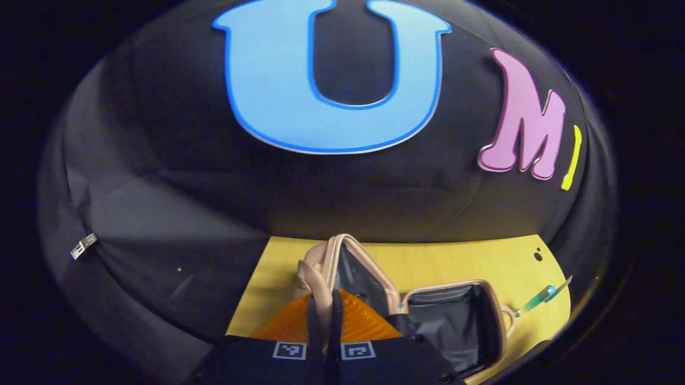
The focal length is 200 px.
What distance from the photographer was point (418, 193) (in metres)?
0.38

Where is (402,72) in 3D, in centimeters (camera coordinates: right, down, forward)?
(8.8, -19.2, 21.5)

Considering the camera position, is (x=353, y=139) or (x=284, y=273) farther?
(x=284, y=273)

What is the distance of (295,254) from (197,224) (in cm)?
28.2

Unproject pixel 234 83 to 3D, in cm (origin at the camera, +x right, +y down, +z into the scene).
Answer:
(-15.2, -18.7, 21.1)

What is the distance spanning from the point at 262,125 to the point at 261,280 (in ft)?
1.29

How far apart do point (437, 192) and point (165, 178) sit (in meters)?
0.61

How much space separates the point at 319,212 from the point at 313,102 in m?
0.27

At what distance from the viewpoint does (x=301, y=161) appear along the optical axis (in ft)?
1.06

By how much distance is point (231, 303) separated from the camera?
0.41 m

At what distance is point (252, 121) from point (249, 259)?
0.46 metres

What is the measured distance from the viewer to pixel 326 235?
0.51 metres

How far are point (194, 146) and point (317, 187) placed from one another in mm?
263

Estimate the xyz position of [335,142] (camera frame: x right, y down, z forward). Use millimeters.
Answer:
(-10, -87, 287)

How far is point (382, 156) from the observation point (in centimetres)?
31.2

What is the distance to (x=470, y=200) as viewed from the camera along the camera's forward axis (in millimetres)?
383

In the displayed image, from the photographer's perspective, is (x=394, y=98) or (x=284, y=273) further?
(x=284, y=273)

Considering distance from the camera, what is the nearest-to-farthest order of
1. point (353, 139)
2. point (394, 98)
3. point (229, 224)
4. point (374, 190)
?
point (394, 98) < point (353, 139) < point (374, 190) < point (229, 224)

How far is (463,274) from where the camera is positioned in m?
0.42

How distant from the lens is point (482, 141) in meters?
0.28

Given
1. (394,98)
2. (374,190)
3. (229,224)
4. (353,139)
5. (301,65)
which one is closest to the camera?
(301,65)

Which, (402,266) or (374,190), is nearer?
(374,190)

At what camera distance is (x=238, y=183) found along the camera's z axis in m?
0.35
